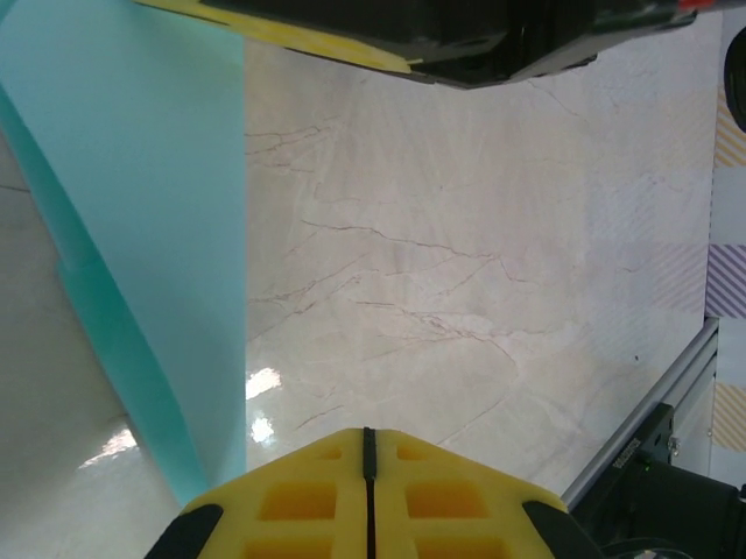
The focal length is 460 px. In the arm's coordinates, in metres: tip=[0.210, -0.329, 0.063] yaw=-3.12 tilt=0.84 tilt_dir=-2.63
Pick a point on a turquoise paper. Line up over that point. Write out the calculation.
Turquoise paper: pixel (140, 210)
Spot straight below the gripper: (251, 398)
Offset right in the picture ~ -0.027 m
Offset up in the picture ~ 0.050 m
Picture right, in the arm's axes = (cos(yaw), sin(yaw)) = (cos(-3.12), sin(-3.12)) = (-1.000, -0.022)
Picture up, in the arm's axes = (-sin(yaw), cos(yaw)) = (0.022, -1.000)
Move = offset right * picture right + offset up * picture up = -0.027 * (-1.000, -0.022) + 0.050 * (0.022, -1.000) = (0.028, -0.049) m
Target = tip + move = (0.210, -0.329) + (0.028, -0.049) = (0.238, -0.378) m
Distance to move = sqrt(0.028**2 + (-0.049)**2) = 0.056 m
Lined up already (within 0.02 m)? 0.056 >= 0.02, so no
